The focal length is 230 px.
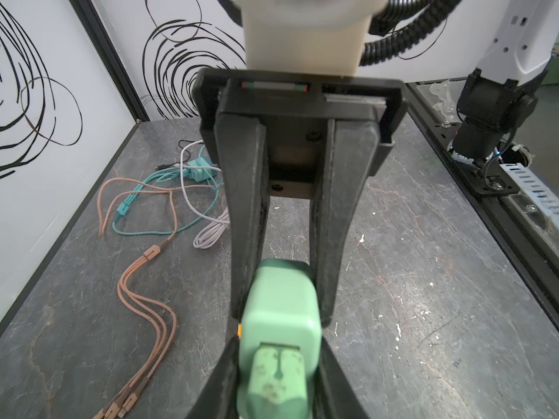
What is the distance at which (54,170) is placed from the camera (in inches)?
17.74

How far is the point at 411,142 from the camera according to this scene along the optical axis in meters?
0.500

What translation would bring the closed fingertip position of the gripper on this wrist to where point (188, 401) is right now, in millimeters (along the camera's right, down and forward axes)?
(-98, 145, 159)

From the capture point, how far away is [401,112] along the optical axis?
0.362ft

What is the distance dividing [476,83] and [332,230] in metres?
0.432

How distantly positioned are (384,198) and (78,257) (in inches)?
20.78

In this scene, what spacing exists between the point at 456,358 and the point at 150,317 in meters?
0.376

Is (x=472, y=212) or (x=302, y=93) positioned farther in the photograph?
(x=472, y=212)

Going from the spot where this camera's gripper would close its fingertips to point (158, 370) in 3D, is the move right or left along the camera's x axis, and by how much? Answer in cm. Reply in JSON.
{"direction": "left", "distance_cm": 14.1}

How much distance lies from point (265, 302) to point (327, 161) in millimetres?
56

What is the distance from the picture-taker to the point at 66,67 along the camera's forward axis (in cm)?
49.3

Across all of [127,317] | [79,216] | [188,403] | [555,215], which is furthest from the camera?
[79,216]

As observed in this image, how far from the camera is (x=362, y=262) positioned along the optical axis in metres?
0.338

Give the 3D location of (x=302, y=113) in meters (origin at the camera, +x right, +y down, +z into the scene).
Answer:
(0.009, -0.038, 0.099)

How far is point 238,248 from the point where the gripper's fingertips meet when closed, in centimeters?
4.0

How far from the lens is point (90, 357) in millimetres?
289

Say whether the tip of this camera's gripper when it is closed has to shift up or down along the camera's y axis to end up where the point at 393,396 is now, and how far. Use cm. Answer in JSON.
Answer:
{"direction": "down", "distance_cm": 13.0}

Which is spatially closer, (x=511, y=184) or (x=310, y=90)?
(x=310, y=90)

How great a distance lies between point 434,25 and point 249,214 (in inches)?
4.67

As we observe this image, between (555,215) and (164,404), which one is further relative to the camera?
(555,215)

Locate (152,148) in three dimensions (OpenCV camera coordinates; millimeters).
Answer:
(-311, -140, 572)

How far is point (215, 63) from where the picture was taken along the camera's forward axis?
2.035ft

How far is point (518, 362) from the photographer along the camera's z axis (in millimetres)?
251

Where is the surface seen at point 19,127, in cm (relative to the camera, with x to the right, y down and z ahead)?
(-44.8, -13.3, 40.0)

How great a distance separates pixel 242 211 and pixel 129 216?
432 millimetres

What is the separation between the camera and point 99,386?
269 mm

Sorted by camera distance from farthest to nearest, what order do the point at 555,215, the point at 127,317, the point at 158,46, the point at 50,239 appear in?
1. the point at 158,46
2. the point at 50,239
3. the point at 555,215
4. the point at 127,317
